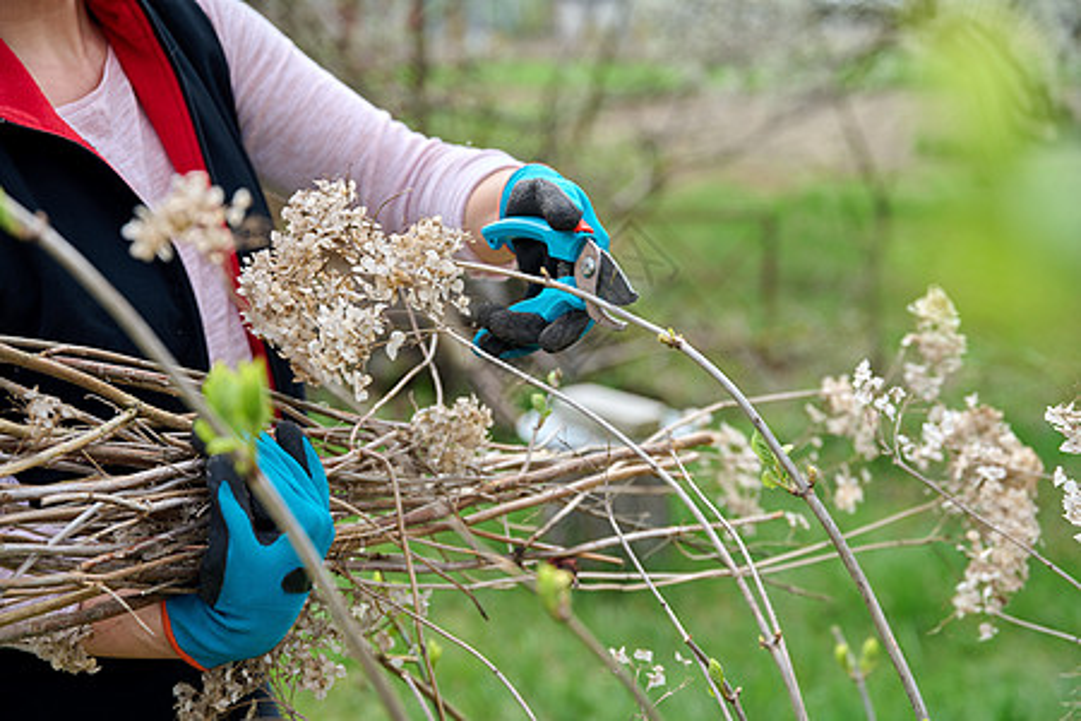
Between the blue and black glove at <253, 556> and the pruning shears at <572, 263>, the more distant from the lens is the pruning shears.
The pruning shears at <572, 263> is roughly 5.4 cm across.
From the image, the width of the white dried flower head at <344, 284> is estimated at 13.6 cm.
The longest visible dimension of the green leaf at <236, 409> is 4.6 cm.
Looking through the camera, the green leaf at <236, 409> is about 74.4 cm away.
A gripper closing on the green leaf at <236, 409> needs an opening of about 2.9 cm.
